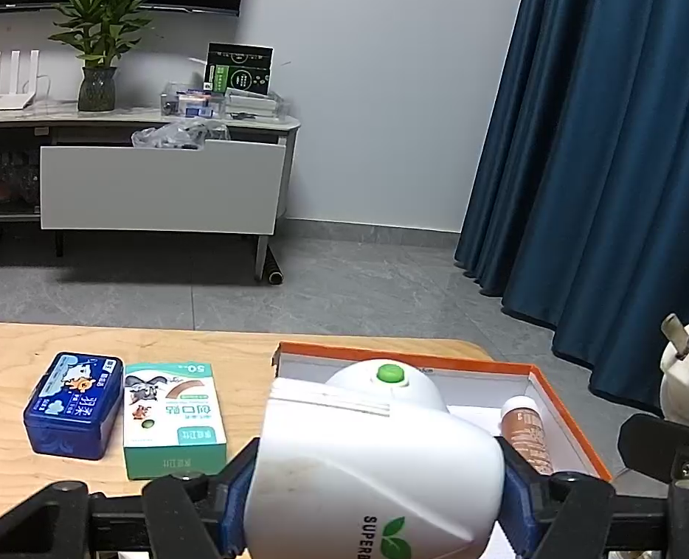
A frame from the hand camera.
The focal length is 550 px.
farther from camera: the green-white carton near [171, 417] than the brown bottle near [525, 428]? No
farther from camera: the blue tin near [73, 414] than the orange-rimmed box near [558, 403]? No
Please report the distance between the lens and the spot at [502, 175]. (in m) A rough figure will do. 1.75
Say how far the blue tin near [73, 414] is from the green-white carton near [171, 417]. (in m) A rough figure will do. 0.07
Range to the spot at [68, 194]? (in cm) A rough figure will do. 122
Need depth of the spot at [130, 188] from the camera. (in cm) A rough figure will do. 127
